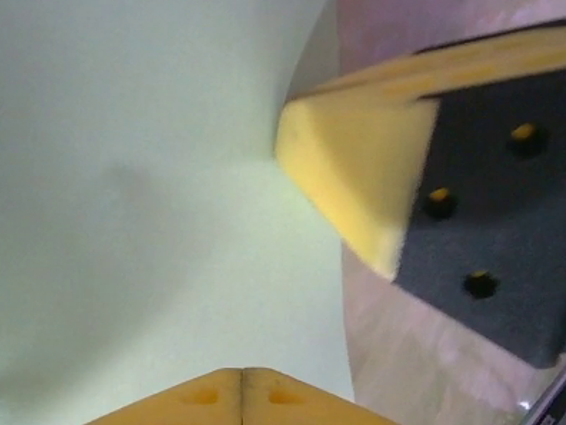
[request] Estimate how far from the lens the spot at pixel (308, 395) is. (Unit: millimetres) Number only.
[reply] 81
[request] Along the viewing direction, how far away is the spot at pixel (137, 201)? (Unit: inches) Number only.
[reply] 4.0
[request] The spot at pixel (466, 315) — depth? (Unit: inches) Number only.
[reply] 4.3
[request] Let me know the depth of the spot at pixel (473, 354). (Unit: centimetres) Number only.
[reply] 27.2
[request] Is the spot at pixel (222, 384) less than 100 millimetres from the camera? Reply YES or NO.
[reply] YES
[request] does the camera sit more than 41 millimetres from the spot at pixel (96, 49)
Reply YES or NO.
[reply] YES
